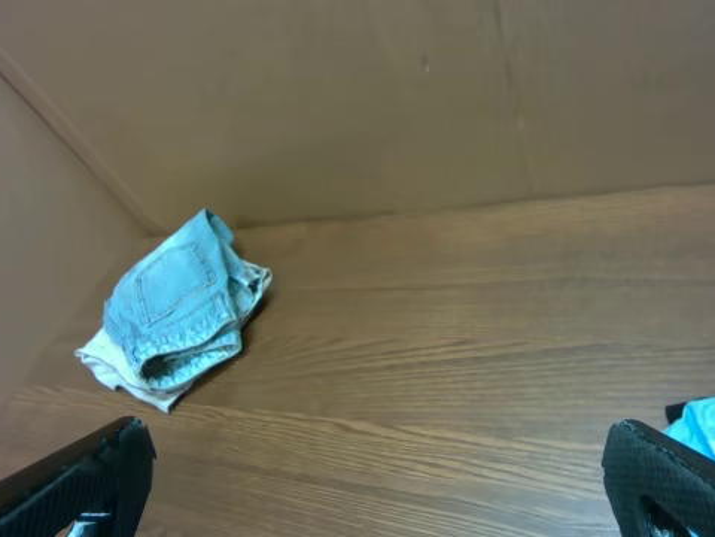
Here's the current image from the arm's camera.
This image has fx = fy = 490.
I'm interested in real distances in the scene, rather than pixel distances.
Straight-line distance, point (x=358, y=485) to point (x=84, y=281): 0.82 m.
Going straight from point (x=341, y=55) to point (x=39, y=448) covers 0.77 m.
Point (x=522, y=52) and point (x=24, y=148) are 0.94 m apart.
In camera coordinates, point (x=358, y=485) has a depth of 0.55 m.
